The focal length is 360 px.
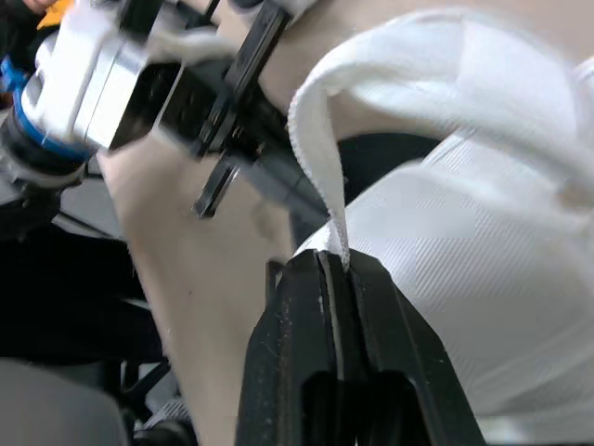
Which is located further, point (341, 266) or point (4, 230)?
point (4, 230)

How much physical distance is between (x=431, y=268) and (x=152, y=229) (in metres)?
0.270

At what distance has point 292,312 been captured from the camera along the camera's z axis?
63mm

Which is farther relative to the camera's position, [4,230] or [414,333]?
[4,230]

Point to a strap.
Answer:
[320, 158]

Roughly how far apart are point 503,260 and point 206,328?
203 millimetres

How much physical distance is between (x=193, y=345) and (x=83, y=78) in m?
0.186

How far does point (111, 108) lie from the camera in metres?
0.134

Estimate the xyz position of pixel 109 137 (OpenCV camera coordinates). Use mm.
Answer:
(-73, -34, 138)

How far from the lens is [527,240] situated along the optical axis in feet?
0.327

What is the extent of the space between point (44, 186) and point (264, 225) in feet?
0.547

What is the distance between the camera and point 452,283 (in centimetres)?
10.4

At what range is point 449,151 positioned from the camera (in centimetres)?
12.3

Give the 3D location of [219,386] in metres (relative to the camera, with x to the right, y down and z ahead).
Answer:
(-0.051, 0.104, 0.231)

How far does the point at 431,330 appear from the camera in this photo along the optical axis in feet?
0.211

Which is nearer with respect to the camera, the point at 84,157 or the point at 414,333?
the point at 414,333

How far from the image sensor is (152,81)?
0.145 m

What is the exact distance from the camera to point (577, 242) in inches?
3.93
